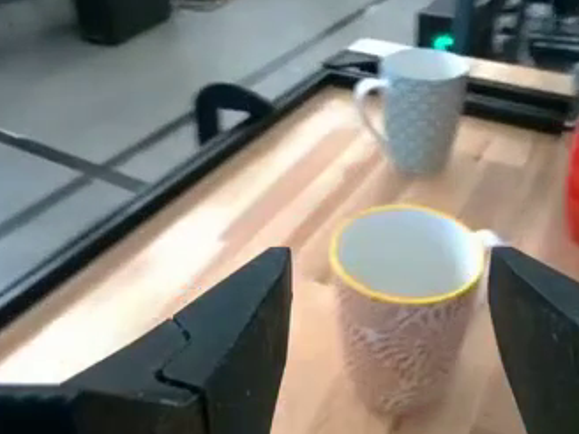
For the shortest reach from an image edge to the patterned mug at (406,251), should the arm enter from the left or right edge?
right

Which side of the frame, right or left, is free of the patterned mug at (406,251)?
left

